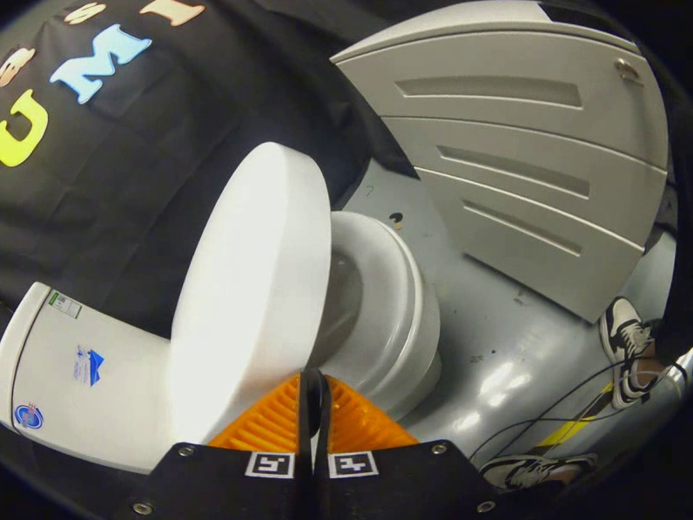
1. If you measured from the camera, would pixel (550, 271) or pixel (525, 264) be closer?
Pixel (550, 271)
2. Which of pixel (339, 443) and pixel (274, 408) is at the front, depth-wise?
Pixel (339, 443)
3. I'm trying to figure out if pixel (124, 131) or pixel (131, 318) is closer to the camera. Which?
Pixel (124, 131)
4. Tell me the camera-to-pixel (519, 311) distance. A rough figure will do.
0.51 m
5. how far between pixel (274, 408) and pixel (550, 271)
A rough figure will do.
0.45 m
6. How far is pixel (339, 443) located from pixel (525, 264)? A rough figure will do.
0.47 m
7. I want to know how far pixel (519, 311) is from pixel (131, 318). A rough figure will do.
1.26 m
